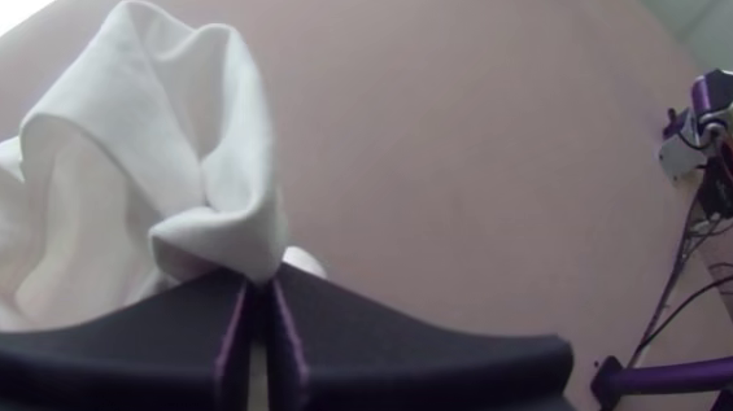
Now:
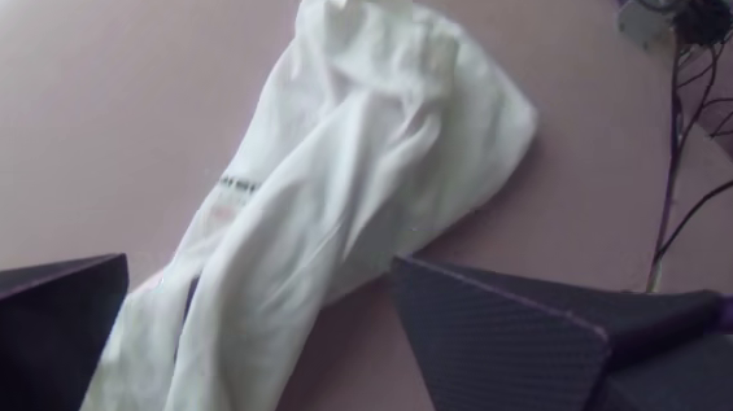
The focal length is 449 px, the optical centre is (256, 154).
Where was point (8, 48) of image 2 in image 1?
out of view
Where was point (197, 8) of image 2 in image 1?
[350, 23]
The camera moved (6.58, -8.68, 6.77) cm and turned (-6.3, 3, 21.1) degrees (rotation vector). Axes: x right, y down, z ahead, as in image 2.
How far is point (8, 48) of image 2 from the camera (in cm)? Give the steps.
Match in image 1: out of view, so can't triangulate
Estimated depth ≈ 40.0 cm
